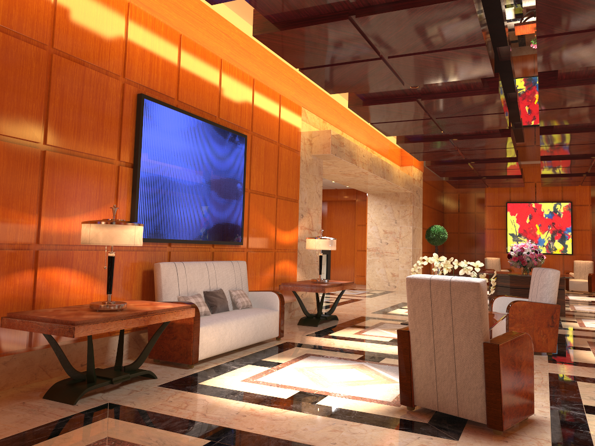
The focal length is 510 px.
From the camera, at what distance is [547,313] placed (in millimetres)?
5750

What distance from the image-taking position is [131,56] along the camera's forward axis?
4.99 m

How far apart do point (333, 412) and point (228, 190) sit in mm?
3459

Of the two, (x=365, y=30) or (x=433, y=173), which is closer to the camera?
(x=365, y=30)

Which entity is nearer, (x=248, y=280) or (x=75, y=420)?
(x=75, y=420)

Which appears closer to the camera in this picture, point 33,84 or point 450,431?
point 450,431

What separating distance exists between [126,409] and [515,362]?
258 cm

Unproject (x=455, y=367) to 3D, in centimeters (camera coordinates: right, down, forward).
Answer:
(103, 108, 335)

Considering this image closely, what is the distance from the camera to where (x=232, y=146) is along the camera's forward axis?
21.4ft

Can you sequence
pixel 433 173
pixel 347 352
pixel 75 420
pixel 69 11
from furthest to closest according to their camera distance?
1. pixel 433 173
2. pixel 347 352
3. pixel 69 11
4. pixel 75 420

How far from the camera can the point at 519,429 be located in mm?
3311

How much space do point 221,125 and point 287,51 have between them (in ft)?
4.26

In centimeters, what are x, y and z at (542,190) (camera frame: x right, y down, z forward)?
(822, -39, 1723)

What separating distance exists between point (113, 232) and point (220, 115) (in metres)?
2.93

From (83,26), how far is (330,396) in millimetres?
3720

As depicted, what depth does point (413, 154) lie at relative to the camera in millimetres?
11622

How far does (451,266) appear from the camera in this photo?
4808mm

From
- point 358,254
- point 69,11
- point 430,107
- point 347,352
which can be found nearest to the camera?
point 69,11

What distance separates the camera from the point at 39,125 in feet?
13.4

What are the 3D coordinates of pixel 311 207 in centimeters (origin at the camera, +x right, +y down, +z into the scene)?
(24, 9, 894)

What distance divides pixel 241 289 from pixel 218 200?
3.64 ft

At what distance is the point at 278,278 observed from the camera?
25.3ft

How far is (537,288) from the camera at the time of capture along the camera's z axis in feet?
19.9
